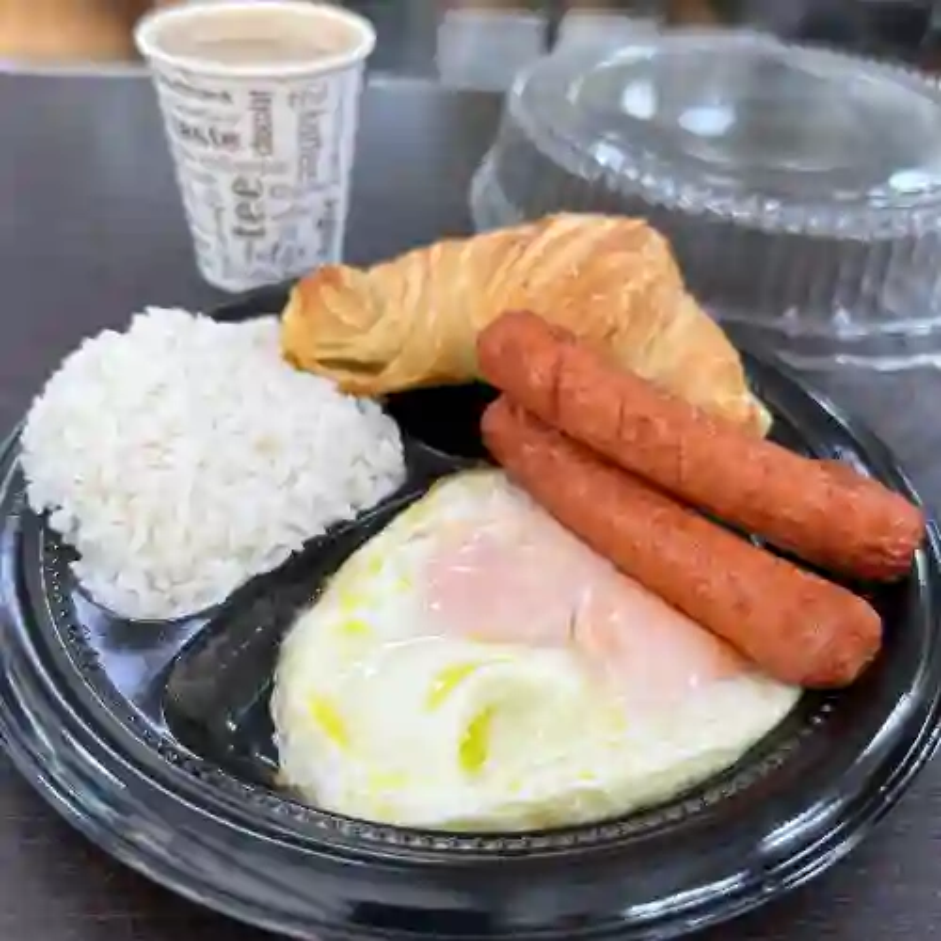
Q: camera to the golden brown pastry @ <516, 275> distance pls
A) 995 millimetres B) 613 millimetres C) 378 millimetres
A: B)
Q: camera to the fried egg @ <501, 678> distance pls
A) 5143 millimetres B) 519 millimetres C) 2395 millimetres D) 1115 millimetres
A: B)
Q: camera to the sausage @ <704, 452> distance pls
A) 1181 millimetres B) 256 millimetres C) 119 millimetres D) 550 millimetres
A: D)
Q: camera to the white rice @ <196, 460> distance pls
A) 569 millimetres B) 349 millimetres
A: A)
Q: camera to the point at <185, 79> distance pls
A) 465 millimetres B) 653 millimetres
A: B)
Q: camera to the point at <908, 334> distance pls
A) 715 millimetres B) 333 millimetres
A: A)
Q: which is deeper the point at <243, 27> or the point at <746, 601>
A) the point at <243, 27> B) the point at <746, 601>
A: A)
